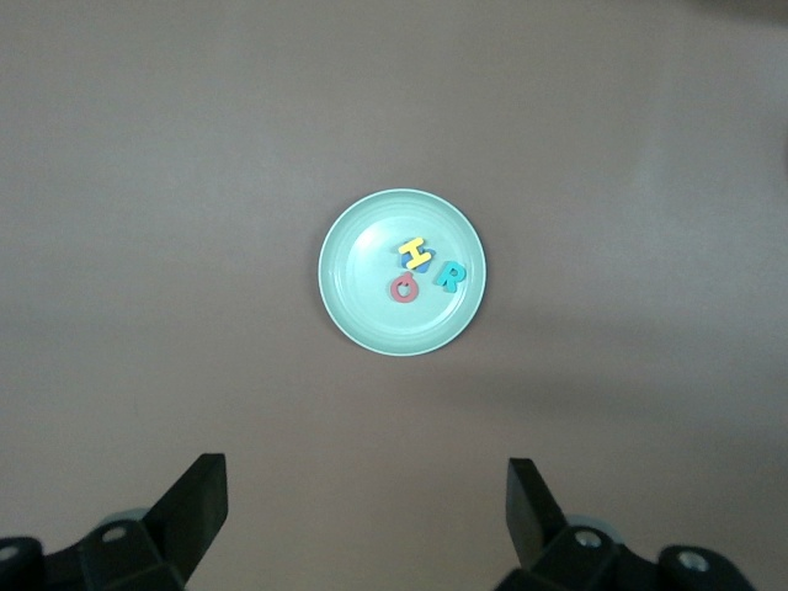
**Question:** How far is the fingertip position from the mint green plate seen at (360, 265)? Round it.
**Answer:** Roughly 44 centimeters.

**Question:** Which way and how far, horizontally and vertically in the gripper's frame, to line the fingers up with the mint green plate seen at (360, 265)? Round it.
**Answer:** Left 4 centimeters; up 7 centimeters.

